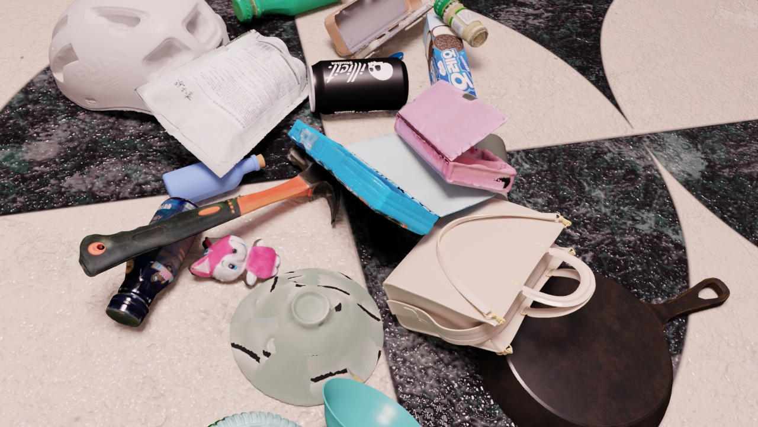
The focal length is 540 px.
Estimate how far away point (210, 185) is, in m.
0.701
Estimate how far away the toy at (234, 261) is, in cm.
65.8
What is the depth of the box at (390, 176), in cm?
69.7
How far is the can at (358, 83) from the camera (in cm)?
83.4
